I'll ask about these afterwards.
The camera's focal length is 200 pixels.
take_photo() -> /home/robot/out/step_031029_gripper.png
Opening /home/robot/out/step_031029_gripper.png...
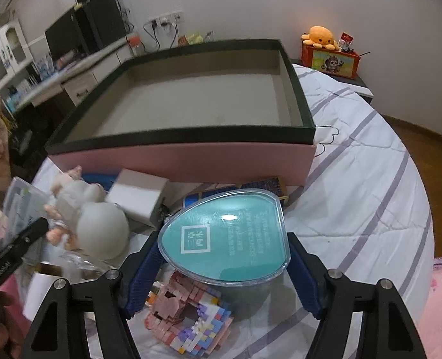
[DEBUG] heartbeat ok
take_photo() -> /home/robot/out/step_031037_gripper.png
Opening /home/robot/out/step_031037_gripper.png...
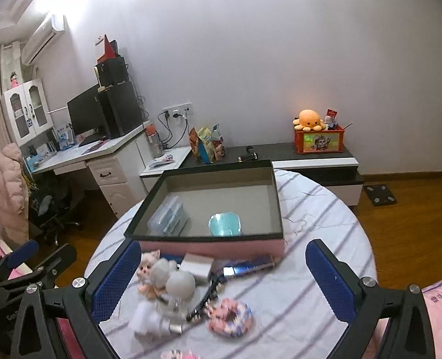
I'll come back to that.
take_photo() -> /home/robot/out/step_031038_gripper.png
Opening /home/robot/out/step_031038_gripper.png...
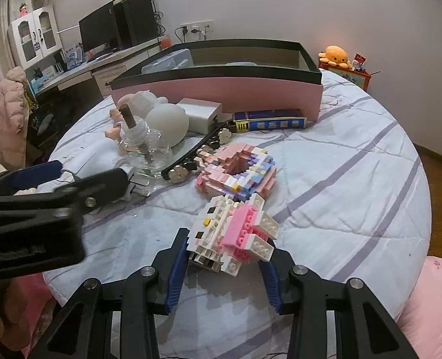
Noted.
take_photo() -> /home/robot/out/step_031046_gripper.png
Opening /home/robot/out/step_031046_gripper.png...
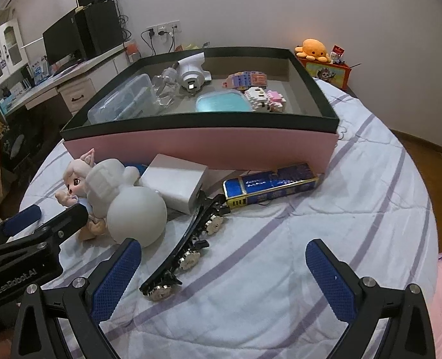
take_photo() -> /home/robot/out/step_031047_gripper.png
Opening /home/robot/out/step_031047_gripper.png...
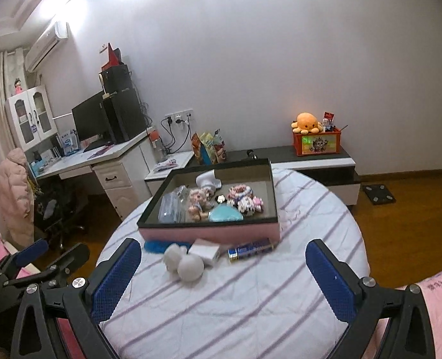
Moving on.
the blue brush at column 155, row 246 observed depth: 36.7 centimetres.
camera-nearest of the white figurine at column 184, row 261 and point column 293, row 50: The white figurine at column 184, row 261.
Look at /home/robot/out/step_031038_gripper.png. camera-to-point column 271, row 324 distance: 8.1 centimetres.
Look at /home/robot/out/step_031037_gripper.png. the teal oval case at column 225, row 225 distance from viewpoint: 32.9 centimetres.
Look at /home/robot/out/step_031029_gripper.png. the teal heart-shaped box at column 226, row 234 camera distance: 9.7 centimetres.
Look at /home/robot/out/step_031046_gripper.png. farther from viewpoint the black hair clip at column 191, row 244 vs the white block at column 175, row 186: The white block.
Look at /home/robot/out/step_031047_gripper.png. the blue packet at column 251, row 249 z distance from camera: 31.7 centimetres.
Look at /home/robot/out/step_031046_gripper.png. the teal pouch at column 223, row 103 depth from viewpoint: 18.3 centimetres.
